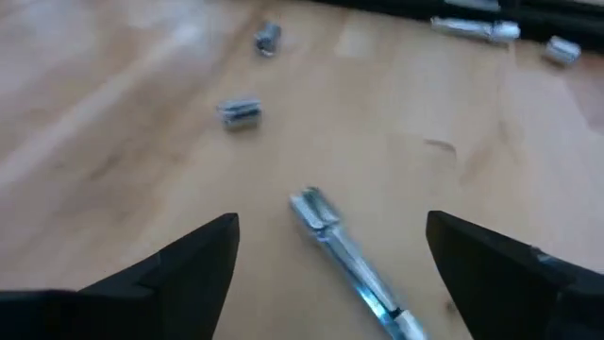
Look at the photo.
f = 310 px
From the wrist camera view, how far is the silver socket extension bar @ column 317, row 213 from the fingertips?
16 millimeters
